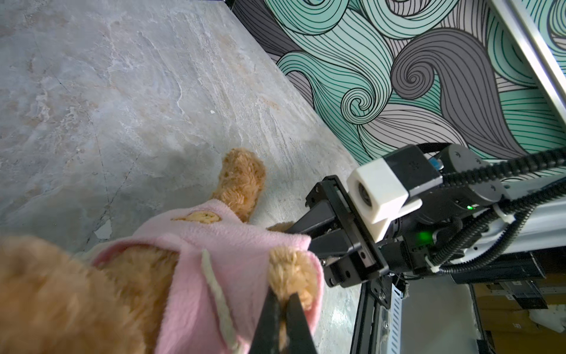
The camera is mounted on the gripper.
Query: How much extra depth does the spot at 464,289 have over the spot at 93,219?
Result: 0.489 metres.
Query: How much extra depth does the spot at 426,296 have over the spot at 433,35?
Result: 0.074 metres.
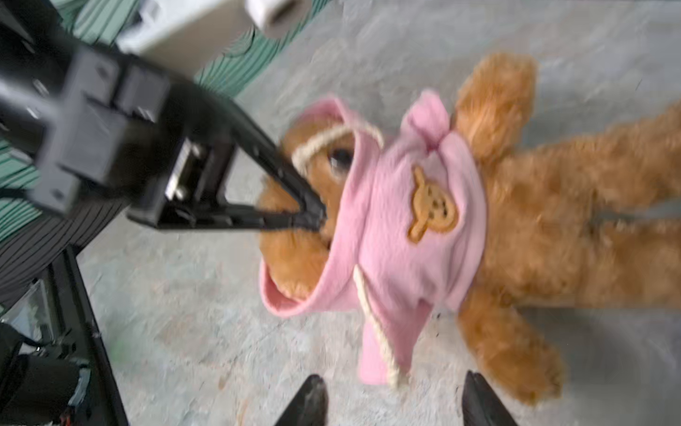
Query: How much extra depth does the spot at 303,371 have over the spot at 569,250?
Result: 0.139 metres.
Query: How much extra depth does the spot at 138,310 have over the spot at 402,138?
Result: 0.287 metres.
